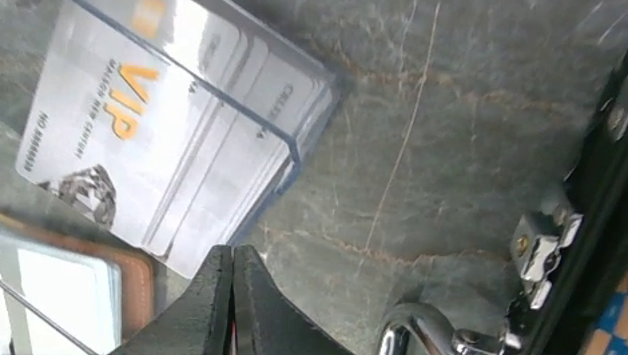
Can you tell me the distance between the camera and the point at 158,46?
18.3 cm

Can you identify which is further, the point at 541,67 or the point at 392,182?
the point at 392,182

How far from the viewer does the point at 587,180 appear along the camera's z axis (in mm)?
148

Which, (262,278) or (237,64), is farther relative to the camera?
(237,64)

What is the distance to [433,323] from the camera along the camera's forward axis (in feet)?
0.606

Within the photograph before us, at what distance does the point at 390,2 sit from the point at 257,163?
64 mm

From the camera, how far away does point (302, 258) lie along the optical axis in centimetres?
20.8

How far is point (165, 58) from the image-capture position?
18.3 cm

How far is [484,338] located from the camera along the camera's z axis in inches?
6.82

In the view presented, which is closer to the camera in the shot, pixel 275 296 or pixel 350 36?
pixel 275 296

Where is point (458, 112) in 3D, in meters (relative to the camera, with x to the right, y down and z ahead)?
(0.042, -0.019, 0.177)

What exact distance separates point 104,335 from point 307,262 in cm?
9.3

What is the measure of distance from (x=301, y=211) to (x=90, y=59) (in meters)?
0.089

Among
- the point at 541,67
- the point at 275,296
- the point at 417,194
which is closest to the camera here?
the point at 275,296

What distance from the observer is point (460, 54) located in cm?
17.1

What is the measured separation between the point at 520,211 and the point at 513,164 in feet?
0.052

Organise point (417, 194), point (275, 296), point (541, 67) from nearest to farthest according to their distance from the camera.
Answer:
point (275, 296), point (541, 67), point (417, 194)

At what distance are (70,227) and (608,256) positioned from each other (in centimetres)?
18.7

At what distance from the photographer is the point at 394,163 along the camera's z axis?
0.187 meters

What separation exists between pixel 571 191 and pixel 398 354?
0.084 meters

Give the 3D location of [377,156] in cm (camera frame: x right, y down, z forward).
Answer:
(1.9, -0.6, 18.8)

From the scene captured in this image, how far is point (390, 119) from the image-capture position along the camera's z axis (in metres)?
0.182

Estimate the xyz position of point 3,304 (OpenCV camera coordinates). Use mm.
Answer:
(-136, 56, 236)
